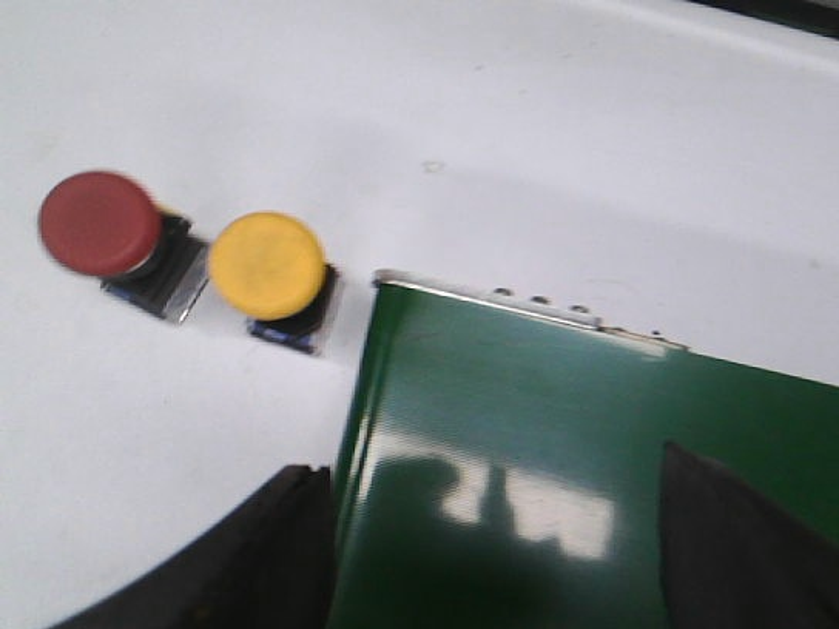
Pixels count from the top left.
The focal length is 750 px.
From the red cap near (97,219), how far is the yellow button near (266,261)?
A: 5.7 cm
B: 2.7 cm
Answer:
A
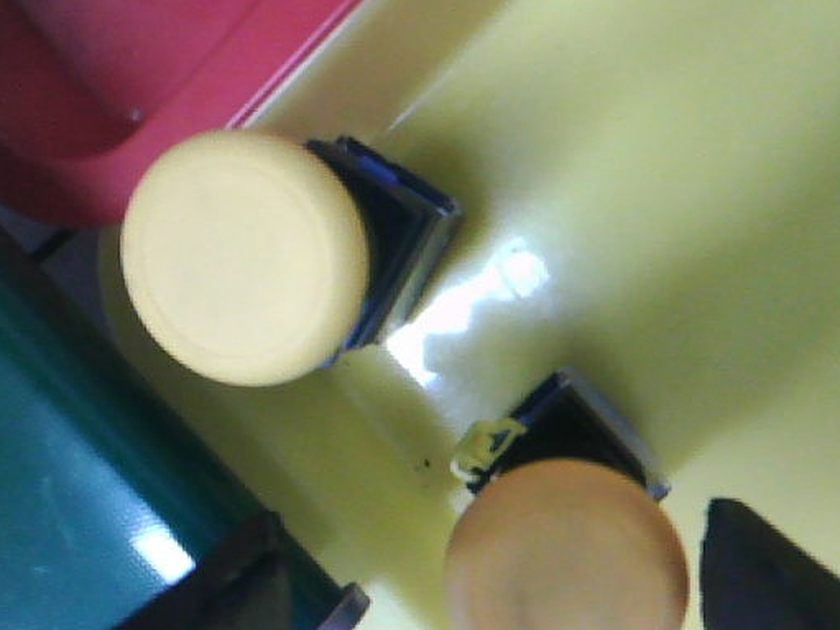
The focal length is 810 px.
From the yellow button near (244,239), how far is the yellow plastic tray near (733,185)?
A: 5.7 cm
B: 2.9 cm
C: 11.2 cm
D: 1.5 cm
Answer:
C
